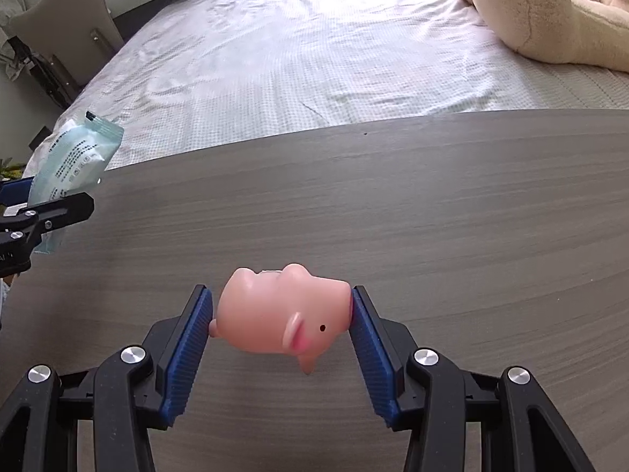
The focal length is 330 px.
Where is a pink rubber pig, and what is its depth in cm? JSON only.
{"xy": [282, 315], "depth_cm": 9.9}
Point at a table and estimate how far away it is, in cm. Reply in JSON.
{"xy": [441, 200], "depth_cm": 17.9}
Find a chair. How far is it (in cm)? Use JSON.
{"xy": [65, 17], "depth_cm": 87.8}
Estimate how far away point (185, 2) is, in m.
1.108
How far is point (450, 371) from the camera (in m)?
0.067
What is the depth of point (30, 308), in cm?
21.4
